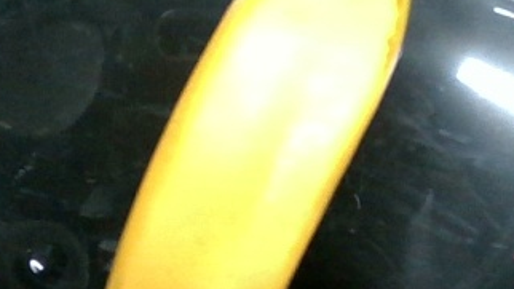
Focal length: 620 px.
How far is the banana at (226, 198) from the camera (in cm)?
11.8
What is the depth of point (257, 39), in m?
0.109
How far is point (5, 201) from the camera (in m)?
0.153
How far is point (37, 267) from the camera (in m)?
0.156
